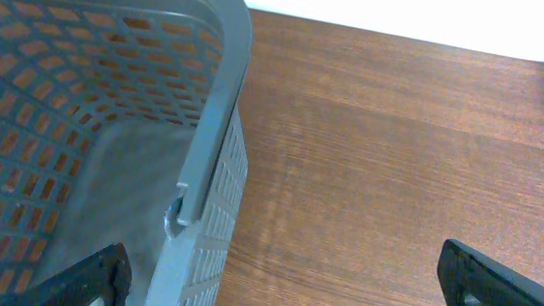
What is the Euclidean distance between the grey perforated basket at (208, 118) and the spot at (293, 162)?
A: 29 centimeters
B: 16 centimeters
A
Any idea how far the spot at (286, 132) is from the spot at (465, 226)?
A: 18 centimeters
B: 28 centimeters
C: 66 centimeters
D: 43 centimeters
B
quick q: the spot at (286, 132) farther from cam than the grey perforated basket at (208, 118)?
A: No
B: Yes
B
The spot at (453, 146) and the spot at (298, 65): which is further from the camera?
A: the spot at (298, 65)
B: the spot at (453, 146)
A
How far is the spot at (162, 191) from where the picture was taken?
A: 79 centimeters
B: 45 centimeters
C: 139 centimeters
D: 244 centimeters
B
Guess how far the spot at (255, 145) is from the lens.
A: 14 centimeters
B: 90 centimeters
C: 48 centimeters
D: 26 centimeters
C
